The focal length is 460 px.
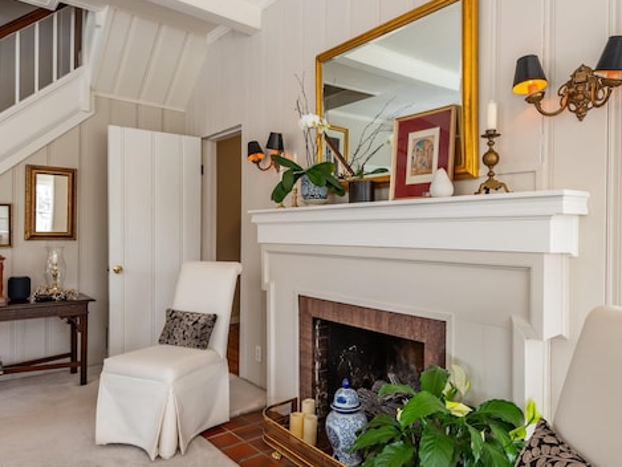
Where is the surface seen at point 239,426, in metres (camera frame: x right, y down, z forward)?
(-0.44, 1.20, 2.85)

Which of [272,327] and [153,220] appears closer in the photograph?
[272,327]

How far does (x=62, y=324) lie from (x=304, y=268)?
255 cm

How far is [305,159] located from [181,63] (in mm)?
2011

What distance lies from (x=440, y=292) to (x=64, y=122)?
3.62m

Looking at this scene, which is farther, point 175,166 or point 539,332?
point 175,166

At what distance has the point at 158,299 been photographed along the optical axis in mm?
4170

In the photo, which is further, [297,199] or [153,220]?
[153,220]

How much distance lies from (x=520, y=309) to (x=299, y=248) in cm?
140

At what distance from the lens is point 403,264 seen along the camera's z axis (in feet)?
6.89

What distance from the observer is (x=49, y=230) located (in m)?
4.05

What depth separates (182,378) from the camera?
2.54 meters

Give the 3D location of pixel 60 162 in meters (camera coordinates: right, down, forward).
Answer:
(-2.14, -0.61, 4.12)

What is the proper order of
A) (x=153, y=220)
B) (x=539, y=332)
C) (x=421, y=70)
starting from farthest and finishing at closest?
(x=153, y=220) > (x=421, y=70) > (x=539, y=332)

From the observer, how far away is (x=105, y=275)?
4.35 m

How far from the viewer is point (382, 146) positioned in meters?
2.43

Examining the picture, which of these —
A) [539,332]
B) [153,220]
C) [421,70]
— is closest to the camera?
[539,332]

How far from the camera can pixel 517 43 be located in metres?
1.84

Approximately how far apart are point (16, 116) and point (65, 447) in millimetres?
2652

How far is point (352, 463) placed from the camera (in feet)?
7.05

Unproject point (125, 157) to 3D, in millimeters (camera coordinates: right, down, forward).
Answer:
(-1572, -647, 4048)

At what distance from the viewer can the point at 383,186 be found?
8.05ft

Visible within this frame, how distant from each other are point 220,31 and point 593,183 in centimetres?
343
